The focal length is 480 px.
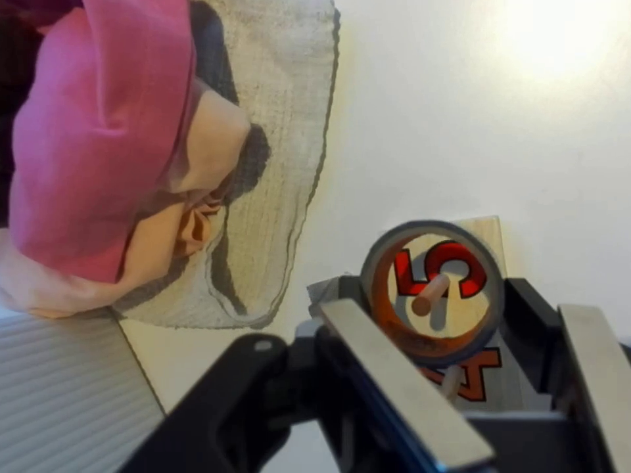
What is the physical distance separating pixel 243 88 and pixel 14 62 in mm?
105

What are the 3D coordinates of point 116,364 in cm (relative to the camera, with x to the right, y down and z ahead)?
(-11.4, 7.4, 28.6)

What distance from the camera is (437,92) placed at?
0.707ft

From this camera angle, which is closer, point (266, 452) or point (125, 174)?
point (266, 452)

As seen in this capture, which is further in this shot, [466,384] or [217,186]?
[217,186]

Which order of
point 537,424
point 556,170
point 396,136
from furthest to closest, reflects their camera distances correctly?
point 396,136 → point 556,170 → point 537,424

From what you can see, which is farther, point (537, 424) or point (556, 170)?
point (556, 170)

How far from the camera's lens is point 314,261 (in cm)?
24.9

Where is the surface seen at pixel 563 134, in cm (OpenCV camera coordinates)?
(10.4, -4.3, 19.5)

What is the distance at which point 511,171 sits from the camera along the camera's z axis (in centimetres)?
20.5

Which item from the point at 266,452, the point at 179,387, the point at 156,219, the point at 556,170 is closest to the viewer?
the point at 266,452

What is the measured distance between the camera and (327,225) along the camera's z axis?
24.4 centimetres

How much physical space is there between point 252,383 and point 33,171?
17.1cm

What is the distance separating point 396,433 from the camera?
81mm

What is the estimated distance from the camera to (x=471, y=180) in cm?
21.3

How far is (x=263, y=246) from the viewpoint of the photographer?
0.838ft

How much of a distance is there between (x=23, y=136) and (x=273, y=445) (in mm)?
181

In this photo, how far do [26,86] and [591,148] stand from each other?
25.8 centimetres

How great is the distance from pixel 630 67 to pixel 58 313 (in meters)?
0.29

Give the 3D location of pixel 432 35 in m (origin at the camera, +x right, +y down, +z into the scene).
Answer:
(0.053, -0.090, 0.214)

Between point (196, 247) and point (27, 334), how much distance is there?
0.305ft

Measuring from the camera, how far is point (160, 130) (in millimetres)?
208

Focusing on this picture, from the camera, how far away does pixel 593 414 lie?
86 millimetres
